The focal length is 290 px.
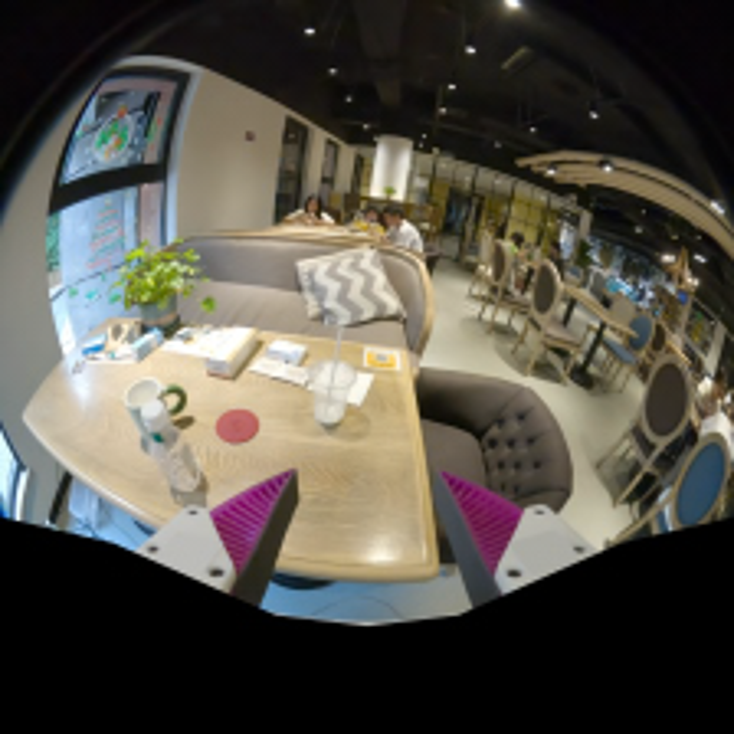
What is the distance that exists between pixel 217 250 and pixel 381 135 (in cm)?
436.2

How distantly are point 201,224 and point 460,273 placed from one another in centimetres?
448.5

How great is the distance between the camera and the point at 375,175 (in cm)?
435.6

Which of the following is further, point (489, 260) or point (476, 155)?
point (476, 155)

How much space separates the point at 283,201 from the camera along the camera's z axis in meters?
3.700

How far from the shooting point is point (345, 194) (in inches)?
170.43

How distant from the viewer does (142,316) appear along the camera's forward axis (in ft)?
2.180

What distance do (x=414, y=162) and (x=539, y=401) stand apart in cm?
597.3

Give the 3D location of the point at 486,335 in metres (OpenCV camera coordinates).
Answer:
(1.245, -0.317, 2.812)

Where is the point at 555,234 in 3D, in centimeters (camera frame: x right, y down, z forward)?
(436.4, -306.2, 503.8)

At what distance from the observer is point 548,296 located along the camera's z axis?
1.925m

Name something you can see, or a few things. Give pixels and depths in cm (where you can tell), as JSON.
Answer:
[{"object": "wooden bench", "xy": [240, 276], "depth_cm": 161.2}, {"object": "grey sofa", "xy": [493, 421], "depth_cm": 88.5}, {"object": "clear bottle", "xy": [185, 473]}, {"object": "plant", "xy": [152, 280], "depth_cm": 59.9}, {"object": "white cup", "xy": [329, 398], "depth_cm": 50.7}, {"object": "pink coaster", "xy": [237, 424], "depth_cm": 50.8}]

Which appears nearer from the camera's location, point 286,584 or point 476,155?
point 286,584

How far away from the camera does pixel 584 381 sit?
2299 millimetres

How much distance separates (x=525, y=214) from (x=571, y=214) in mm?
1250

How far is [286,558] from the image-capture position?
31.9 cm

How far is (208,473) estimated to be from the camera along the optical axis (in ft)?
1.330

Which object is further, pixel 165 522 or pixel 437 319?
pixel 437 319
